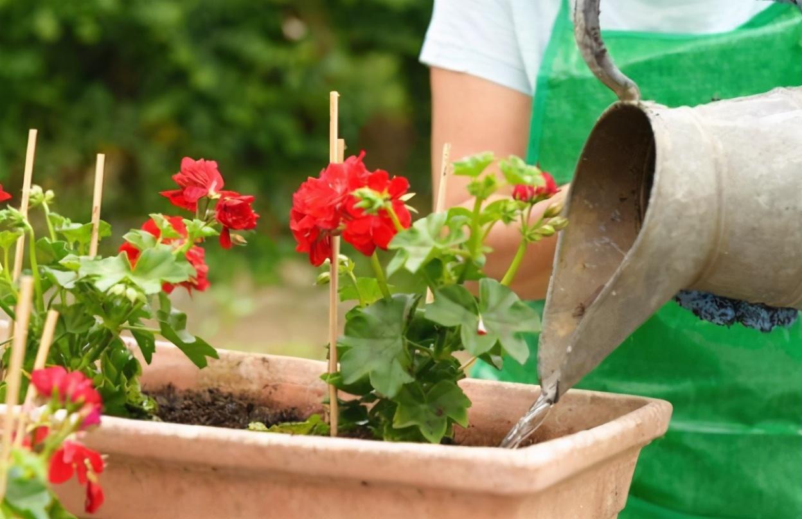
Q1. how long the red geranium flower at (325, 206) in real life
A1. roughly 9 centimeters

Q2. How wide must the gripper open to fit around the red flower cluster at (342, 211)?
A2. roughly 10 centimeters

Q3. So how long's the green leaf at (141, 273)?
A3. roughly 9 centimeters

